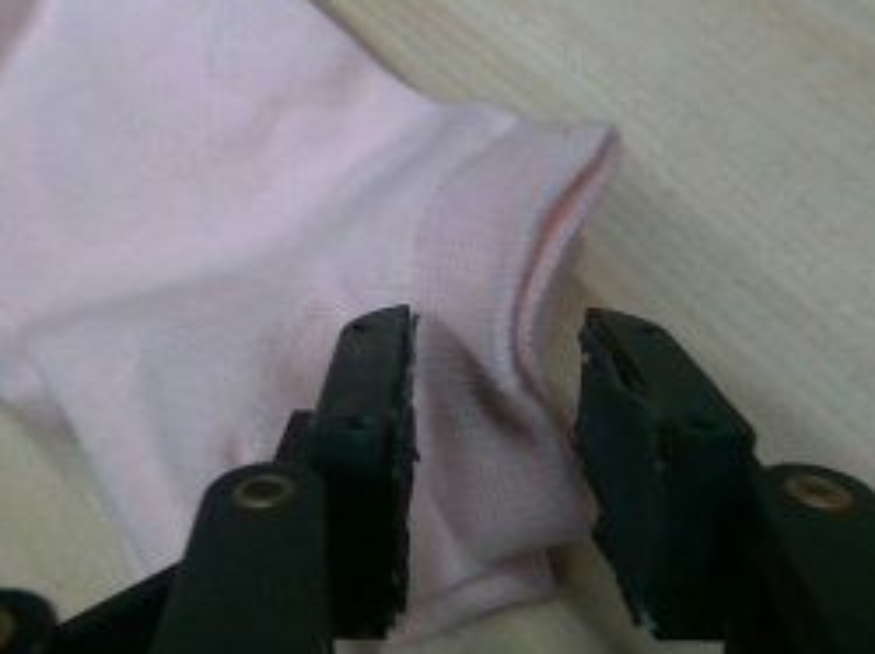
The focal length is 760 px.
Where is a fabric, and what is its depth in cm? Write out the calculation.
Pixel: (131, 169)
Endpoints: (83, 441), (312, 9)
Size in the image = √((312 - 83)² + (441 - 9)²) = 489 px
True size ≈ 9.0 cm
Depth = focal length · true size / size in the image = 760 · 9.0 / 489 = 14.0 cm
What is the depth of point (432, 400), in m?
0.102
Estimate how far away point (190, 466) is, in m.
0.112
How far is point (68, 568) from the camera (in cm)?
13.8
